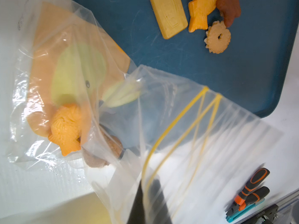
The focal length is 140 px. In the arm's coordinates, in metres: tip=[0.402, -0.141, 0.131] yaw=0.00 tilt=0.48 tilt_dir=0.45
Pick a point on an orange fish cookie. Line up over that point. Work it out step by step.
Orange fish cookie: at (66, 129)
Spot straight below the gripper: (115, 125)
Error right in the picture ≈ -0.055 m
Error up in the picture ≈ 0.011 m, ignoring height (the point only appears below the landing spot because of the viewpoint)
Picture right, in the arm's axes = (cos(yaw), sin(yaw)) = (cos(0.00), sin(0.00)) = (1.000, 0.000)
Picture up, in the arm's axes = (-sin(yaw), cos(yaw)) = (0.000, 1.000)
Move = error right × picture right + error up × picture up = -0.055 × (1.000, 0.000) + 0.011 × (0.000, 1.000) = (-0.055, 0.011) m
Goal = tip + move = (0.402, -0.141) + (-0.055, 0.011) = (0.347, -0.130) m
Length of the move = √((-0.055)² + 0.011²) = 0.056 m
Already lined up (within 0.02 m)? 0.056 ≥ 0.02, so no
